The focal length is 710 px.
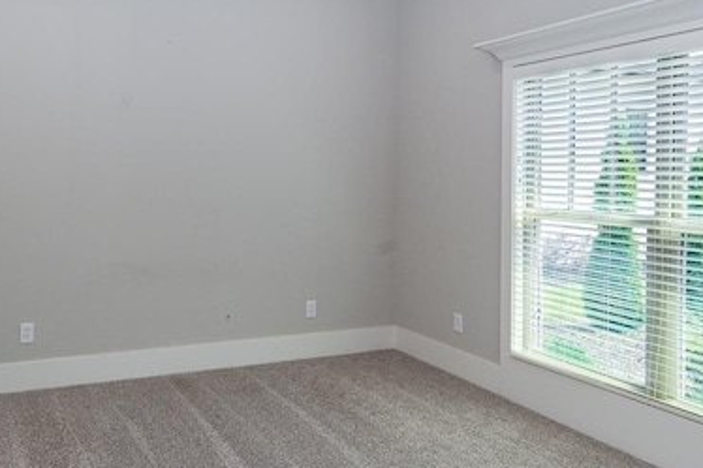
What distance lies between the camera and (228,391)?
420 cm

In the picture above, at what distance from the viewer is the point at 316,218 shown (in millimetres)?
5093

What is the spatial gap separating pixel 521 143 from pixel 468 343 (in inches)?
50.5

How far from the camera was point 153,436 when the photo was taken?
3410 millimetres

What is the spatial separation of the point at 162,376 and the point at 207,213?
111 centimetres

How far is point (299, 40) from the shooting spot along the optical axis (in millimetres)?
5007

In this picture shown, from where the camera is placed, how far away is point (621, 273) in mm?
3553

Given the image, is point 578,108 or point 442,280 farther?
point 442,280

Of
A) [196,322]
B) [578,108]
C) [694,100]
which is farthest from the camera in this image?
[196,322]

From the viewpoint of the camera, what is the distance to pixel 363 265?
5.29 meters

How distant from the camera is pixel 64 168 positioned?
4210mm

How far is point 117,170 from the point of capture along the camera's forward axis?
4376 millimetres

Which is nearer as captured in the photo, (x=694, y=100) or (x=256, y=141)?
(x=694, y=100)

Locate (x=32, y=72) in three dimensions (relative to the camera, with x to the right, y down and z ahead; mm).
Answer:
(-1856, -939, 4105)

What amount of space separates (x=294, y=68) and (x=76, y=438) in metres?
2.86

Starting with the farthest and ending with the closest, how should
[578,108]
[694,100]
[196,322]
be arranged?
[196,322] > [578,108] > [694,100]

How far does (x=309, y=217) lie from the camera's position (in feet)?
16.6

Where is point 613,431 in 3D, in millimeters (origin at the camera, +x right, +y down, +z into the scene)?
(1253, 954, 3490)

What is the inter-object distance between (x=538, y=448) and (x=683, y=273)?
3.37 feet

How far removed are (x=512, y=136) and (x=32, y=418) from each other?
3.07 meters

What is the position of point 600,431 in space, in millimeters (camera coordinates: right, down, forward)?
(1218, 975, 3564)

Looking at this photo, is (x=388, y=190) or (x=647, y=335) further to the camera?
(x=388, y=190)

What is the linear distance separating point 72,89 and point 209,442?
228 centimetres
